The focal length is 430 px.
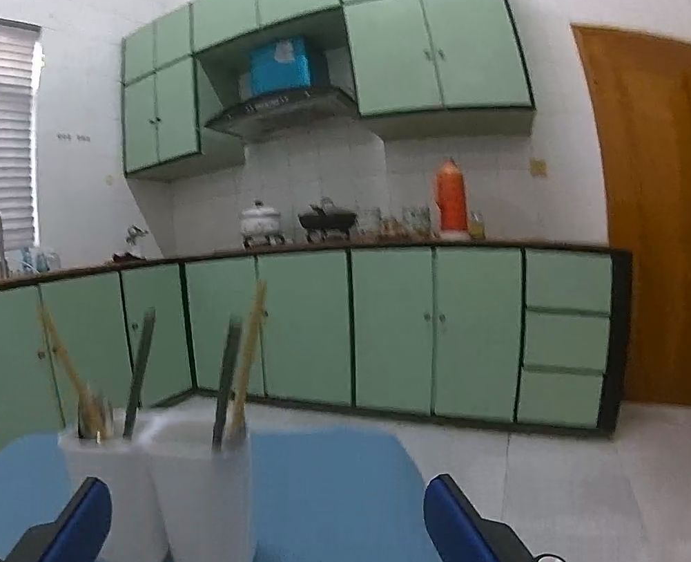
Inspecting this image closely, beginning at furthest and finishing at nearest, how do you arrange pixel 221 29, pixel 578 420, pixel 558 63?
pixel 221 29 > pixel 558 63 > pixel 578 420

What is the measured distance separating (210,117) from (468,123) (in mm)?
1409

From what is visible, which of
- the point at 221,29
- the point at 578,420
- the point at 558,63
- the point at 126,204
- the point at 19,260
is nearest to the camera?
the point at 578,420

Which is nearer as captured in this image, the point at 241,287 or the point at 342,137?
the point at 241,287

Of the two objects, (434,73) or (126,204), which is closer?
(434,73)

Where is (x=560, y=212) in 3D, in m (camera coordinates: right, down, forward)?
(1.104, -0.389, 1.967)

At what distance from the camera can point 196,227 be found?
2753 mm

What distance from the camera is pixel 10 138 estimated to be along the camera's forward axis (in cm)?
163.6

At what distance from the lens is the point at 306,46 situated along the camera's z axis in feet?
6.864

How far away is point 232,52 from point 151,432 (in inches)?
97.23

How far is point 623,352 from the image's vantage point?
4.675 feet

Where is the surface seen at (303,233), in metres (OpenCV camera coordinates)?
(-0.241, -0.277, 2.487)

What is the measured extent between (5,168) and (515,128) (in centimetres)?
253.8

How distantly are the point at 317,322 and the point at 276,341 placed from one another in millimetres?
244

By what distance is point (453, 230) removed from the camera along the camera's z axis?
5.630ft

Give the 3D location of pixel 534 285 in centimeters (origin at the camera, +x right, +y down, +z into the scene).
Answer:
(74.2, -1.2, 155.0)

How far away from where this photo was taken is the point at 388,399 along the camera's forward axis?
180.9 centimetres

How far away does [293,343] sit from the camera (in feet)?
6.425

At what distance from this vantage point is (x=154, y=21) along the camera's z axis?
2.215 metres

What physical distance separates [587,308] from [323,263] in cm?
112.7

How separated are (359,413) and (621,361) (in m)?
1.193

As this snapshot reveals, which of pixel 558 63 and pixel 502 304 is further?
pixel 558 63

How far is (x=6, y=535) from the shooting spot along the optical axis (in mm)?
259
